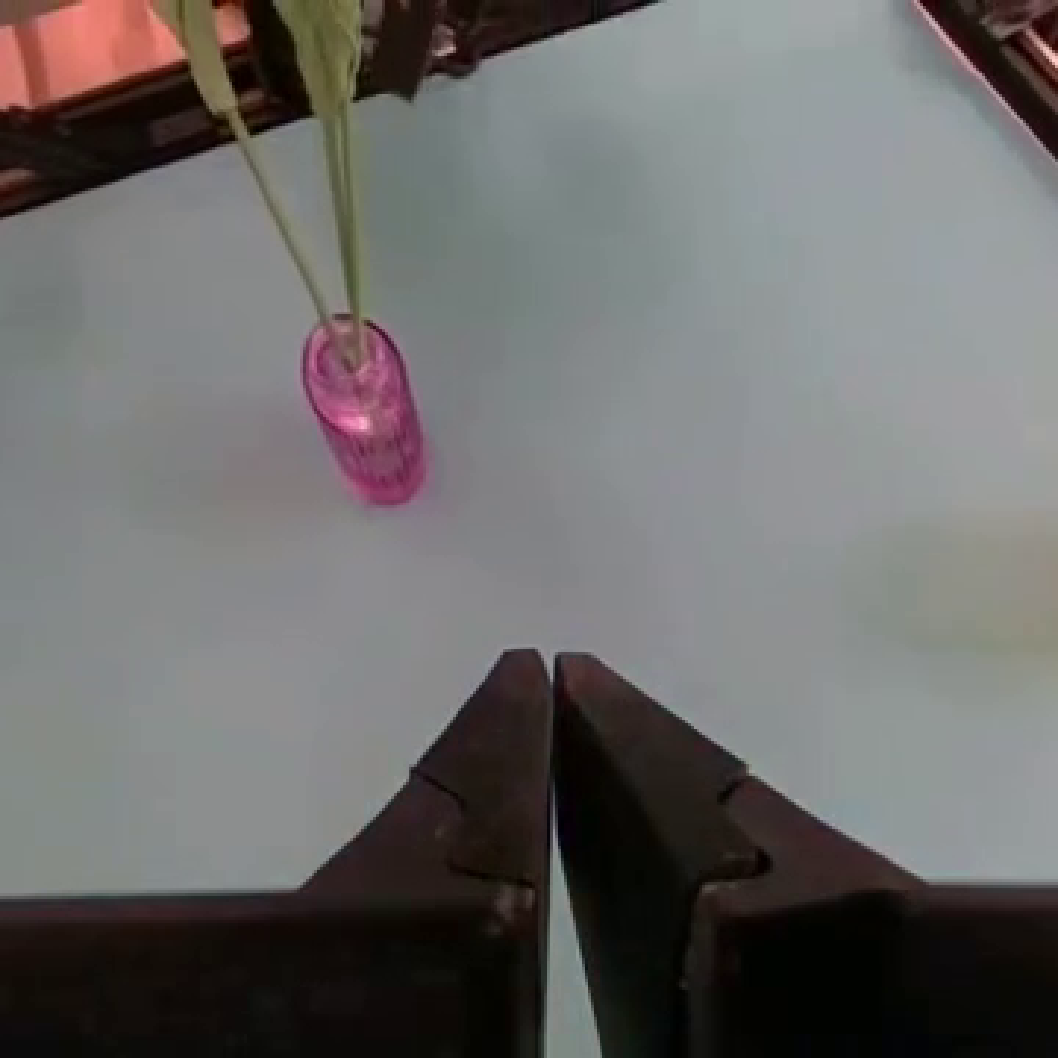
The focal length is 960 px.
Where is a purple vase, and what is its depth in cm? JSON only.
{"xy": [362, 407], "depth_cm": 41.1}
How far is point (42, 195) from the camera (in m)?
0.564
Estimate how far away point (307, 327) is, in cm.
51.4
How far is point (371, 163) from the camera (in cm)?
55.9
